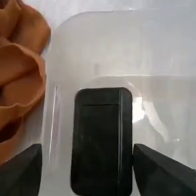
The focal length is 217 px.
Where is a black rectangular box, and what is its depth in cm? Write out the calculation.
Location: (101, 142)
Edge pixels: (72, 142), (131, 143)
Size in pixels = √((131 - 72)² + (143 - 142)²) = 59 px
Actual size ≈ 3.0 cm
Depth = focal length × actual size / size in pixels = 217 × 3.0 / 59 = 11.0 cm
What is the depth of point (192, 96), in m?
0.194
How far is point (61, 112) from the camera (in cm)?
21.0
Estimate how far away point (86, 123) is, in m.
0.115
